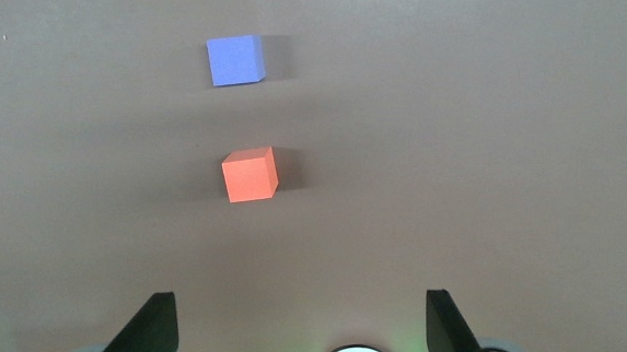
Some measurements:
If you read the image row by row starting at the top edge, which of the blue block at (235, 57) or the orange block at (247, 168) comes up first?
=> the blue block
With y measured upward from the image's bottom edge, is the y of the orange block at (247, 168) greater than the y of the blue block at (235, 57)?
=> no
